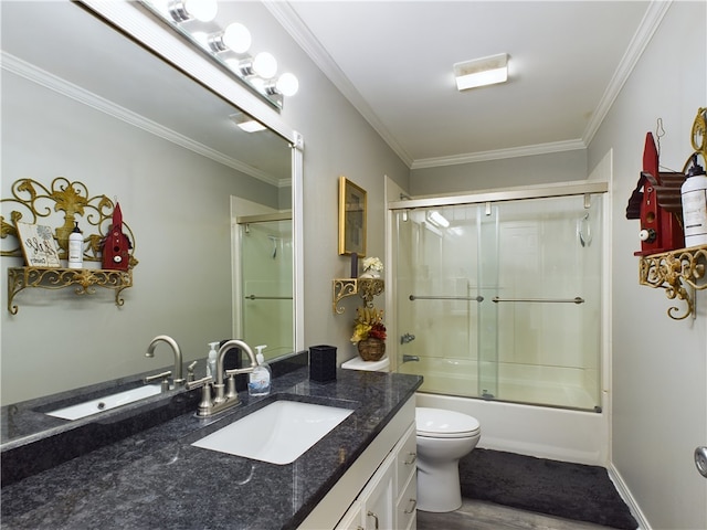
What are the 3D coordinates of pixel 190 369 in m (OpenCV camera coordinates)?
(-0.51, 0.33, 1.19)

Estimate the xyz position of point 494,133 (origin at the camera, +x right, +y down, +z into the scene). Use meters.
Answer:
(1.16, -1.08, 3.11)

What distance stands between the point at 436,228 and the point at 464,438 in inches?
71.5

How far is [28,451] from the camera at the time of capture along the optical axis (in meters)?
0.76

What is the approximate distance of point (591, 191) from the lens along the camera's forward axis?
257cm

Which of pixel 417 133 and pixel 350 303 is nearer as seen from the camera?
pixel 350 303

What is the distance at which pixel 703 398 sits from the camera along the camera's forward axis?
1.25 m

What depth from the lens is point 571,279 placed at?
9.50 feet

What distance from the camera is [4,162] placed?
746 millimetres

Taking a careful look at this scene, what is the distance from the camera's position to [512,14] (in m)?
1.75

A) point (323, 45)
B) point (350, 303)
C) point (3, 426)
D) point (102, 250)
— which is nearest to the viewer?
point (3, 426)

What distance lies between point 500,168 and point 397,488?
3.07 meters

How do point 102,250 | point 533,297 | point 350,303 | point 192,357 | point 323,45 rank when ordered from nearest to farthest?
point 102,250 → point 192,357 → point 323,45 → point 350,303 → point 533,297

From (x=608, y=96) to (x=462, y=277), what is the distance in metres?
1.57

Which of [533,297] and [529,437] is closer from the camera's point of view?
[529,437]

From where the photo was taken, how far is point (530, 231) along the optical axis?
3029mm

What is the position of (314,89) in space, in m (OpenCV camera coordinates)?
(-0.21, -0.93, 2.02)

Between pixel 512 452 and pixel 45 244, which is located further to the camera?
pixel 512 452

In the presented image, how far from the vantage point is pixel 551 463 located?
2.43 m

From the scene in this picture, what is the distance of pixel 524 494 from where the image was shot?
2.08 meters

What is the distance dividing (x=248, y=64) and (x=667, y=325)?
1953 mm

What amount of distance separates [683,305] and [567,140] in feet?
7.58

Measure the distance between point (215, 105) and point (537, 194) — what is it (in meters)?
2.28
